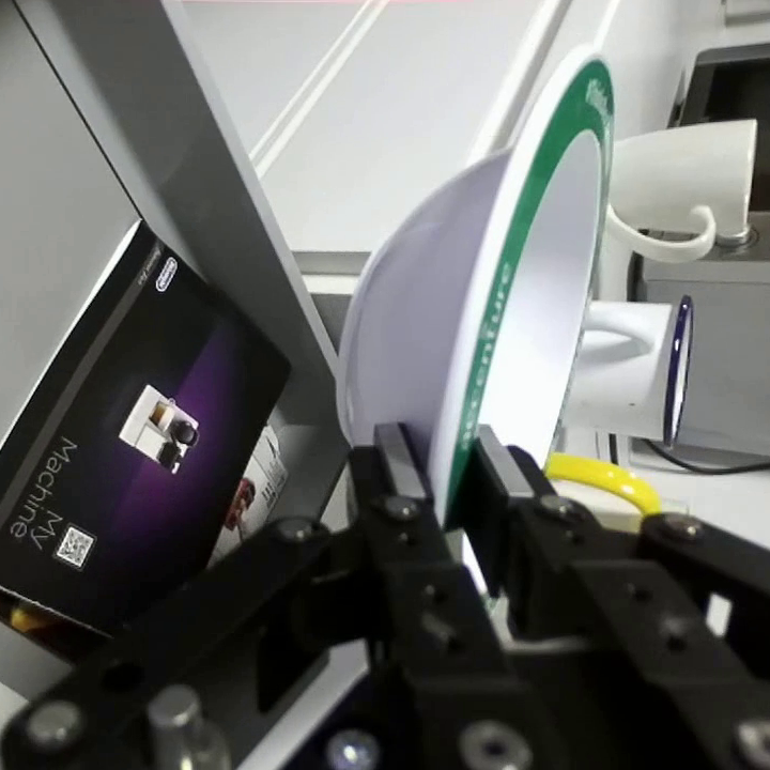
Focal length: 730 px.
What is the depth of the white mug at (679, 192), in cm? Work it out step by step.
Physical size ≈ 9.2 cm
Edge pixels: (673, 262), (686, 126)
Size in pixels = √((686 − 673)² + (262 − 126)²) = 137 px
Distance from the camera = focal length × physical size ÷ size in pixels = 730 × 9.2 ÷ 137 = 49.0 cm
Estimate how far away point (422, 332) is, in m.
0.169
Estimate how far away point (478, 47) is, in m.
0.607
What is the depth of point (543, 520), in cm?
12.5
